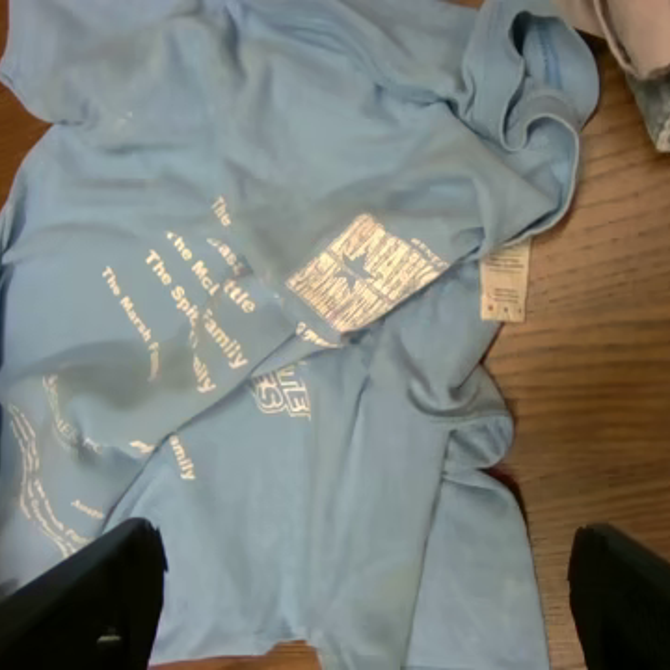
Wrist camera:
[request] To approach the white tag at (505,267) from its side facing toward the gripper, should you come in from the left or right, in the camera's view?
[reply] left
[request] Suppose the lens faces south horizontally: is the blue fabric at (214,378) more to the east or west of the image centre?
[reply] east
